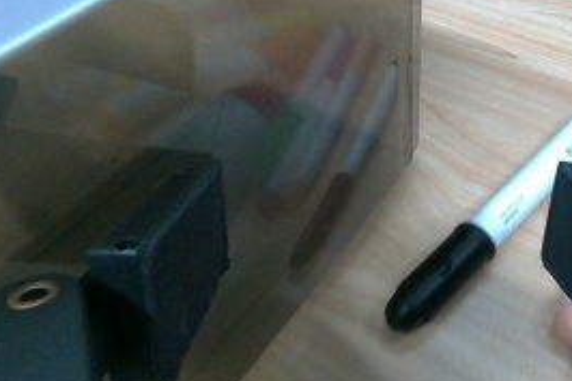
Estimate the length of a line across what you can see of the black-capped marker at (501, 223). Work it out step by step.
Real size ~ 1.3 cm
Endpoints: (485, 207), (511, 233)
Apparent size = sqrt((511 - 485)**2 + (233 - 207)**2) = 37 px
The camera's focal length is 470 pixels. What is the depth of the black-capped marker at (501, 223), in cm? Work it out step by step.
Depth = focal length * real size / apparent size = 470 * 1.3 / 37 = 16.5 cm
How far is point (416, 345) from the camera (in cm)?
15.8
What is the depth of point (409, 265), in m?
0.18
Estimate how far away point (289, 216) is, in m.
0.14
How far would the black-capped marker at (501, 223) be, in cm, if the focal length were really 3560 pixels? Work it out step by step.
Depth = focal length * real size / apparent size = 3560 * 1.3 / 37 = 125.1 cm
